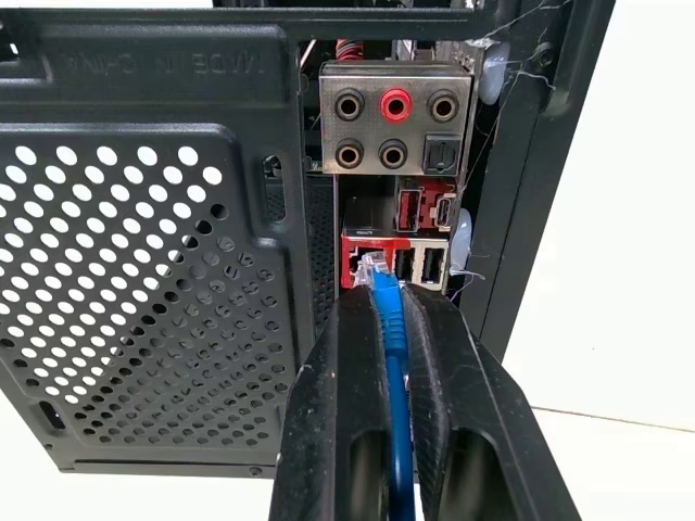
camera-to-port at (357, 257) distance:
0.130 metres
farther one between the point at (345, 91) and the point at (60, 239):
the point at (60, 239)
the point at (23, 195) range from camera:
0.116 metres
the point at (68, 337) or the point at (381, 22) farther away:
the point at (68, 337)
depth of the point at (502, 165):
0.113 metres
